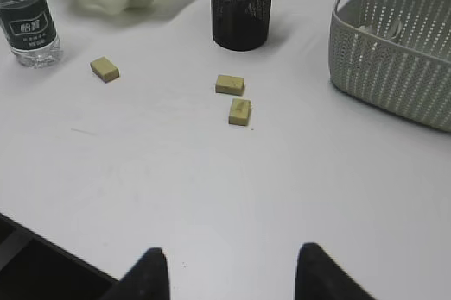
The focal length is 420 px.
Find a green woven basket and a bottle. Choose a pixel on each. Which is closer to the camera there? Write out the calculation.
Green woven basket: pixel (429, 60), depth ≈ 41.4 cm
Bottle: pixel (24, 19), depth ≈ 47.9 cm
Comparison: 41.4 < 47.9
Answer: green woven basket
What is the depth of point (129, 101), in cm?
49.8
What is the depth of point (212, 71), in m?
0.536
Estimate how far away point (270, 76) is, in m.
0.533
